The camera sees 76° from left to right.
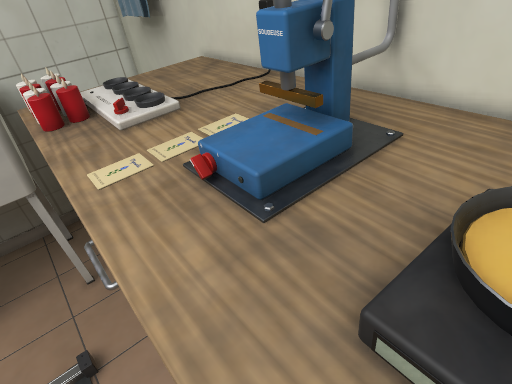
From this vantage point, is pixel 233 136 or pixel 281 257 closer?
pixel 281 257

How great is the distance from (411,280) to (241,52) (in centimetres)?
92.9

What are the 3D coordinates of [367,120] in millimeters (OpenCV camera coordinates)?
(204, -131, 603)

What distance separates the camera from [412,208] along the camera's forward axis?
0.393 meters

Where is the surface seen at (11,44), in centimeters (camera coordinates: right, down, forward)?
(-108.1, -65.2, 145.7)

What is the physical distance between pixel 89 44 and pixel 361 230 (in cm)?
176.3

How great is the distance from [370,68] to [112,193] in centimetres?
56.8

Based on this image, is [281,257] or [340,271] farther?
[281,257]

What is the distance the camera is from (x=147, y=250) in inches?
15.34

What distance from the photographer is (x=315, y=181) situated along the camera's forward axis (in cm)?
45.3

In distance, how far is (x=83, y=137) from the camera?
0.704m

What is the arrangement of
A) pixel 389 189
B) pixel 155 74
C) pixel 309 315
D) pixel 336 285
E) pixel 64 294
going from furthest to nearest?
1. pixel 64 294
2. pixel 155 74
3. pixel 389 189
4. pixel 336 285
5. pixel 309 315

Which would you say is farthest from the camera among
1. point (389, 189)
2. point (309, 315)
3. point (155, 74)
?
point (155, 74)

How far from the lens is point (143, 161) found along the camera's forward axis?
22.51 inches

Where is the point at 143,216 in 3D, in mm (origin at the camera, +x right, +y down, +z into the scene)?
(-152, 33, 446)

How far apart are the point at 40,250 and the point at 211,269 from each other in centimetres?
180.7

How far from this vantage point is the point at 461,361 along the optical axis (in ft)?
0.688

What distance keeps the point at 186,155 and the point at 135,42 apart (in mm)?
1387

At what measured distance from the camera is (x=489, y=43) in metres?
0.519

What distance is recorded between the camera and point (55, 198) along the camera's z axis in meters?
1.823

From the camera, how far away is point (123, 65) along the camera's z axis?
1775 mm

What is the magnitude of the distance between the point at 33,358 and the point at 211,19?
1392mm
